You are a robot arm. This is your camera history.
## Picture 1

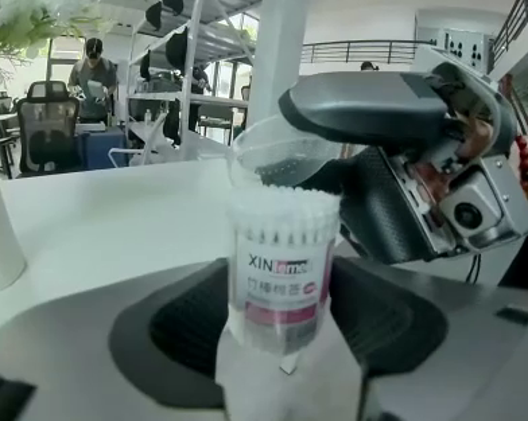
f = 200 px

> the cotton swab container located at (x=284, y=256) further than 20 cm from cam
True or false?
False.
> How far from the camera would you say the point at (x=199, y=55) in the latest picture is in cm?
Approx. 149.3 cm.
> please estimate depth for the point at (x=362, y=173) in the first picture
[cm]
Approx. 13.7 cm.
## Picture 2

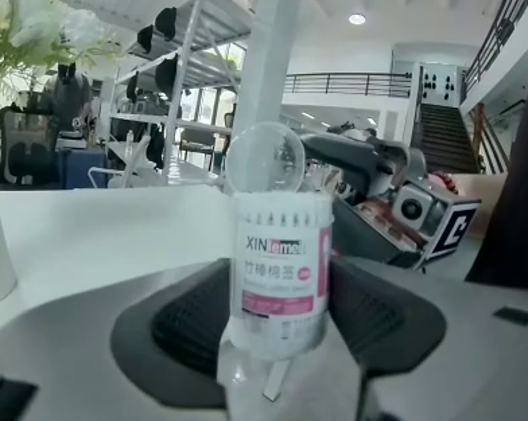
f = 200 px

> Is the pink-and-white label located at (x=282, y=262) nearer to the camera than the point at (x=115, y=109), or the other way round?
The pink-and-white label located at (x=282, y=262).
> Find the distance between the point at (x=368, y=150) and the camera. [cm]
Approx. 15.4 cm.
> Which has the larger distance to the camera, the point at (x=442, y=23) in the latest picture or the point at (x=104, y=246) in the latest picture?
The point at (x=442, y=23) in the latest picture.
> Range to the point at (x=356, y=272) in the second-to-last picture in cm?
Approx. 8.4 cm.
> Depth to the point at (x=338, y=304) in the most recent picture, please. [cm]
Approx. 9.4 cm.
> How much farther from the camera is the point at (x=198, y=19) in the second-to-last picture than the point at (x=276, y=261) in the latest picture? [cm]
69.0 cm.
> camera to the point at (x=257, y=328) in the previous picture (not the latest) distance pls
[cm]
Approx. 9.6 cm.
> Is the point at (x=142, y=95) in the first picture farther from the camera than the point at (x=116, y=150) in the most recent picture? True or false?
False.
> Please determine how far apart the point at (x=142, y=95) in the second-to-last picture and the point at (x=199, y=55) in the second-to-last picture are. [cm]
Approx. 67.1 cm.
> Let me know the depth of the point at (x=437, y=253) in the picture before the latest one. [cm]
Approx. 10.6 cm.
